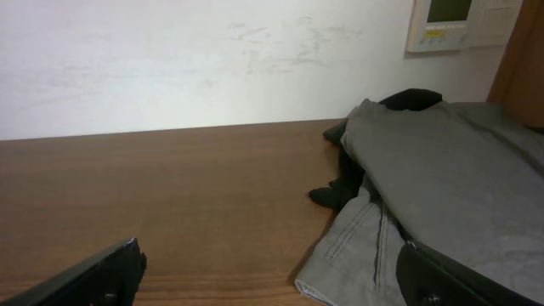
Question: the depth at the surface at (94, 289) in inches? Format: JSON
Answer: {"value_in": 2.8}

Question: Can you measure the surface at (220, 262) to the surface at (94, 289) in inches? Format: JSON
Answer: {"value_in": 9.7}

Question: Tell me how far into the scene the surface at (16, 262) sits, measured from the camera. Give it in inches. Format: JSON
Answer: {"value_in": 12.3}

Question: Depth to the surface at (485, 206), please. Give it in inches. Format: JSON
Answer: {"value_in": 11.8}

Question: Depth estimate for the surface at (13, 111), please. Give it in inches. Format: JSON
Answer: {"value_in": 22.7}

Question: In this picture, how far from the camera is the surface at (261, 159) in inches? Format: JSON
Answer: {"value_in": 19.4}

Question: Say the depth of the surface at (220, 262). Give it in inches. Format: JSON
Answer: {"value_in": 11.9}

